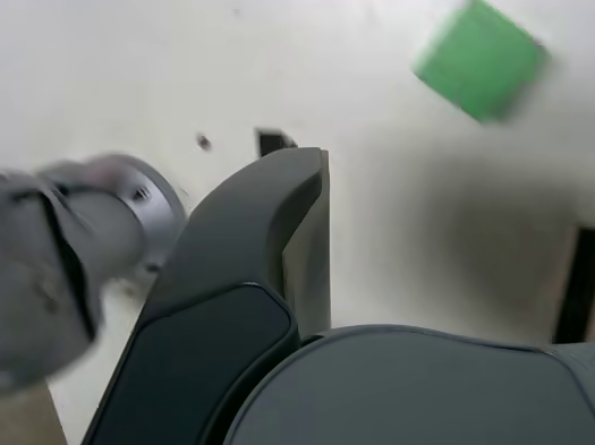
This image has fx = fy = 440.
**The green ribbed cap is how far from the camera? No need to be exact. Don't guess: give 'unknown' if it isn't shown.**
unknown

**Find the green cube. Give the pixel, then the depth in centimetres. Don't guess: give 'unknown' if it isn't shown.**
(477, 57), 19 cm

